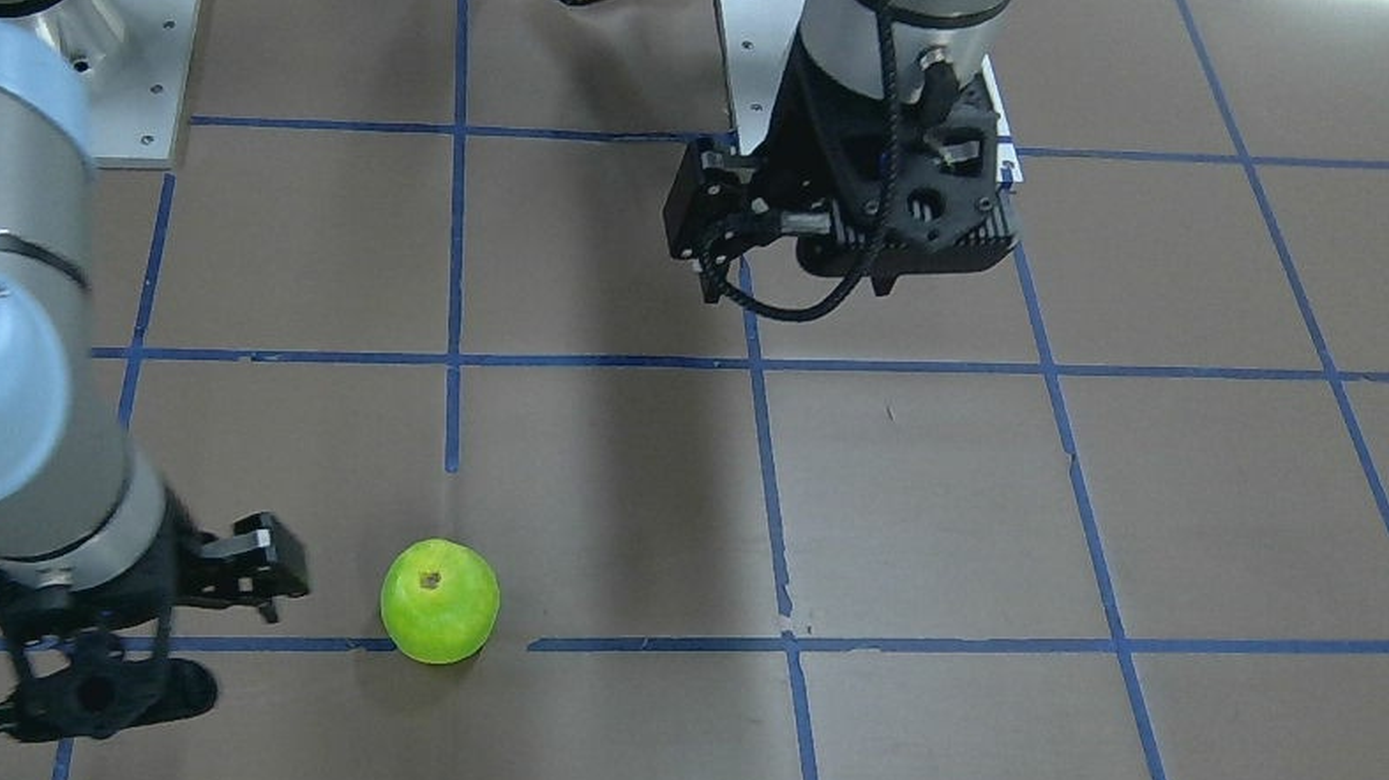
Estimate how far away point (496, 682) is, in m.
0.838
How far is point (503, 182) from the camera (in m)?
1.067
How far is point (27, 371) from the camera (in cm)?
39.4
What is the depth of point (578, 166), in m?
1.081
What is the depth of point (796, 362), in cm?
98.8
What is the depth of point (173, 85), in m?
1.089
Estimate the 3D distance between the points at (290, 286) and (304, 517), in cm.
20.8
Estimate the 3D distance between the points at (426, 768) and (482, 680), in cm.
7.0
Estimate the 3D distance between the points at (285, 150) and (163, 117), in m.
0.110
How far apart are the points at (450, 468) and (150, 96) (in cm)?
46.0
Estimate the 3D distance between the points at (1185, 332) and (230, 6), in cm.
89.7
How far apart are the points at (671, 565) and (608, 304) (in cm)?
23.4
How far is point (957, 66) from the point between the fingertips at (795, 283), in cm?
19.5
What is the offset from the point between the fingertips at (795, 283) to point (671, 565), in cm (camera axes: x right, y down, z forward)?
-4.2, 17.0, 23.4
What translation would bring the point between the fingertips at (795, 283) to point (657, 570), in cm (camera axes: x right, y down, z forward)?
-5.3, 17.4, 23.3
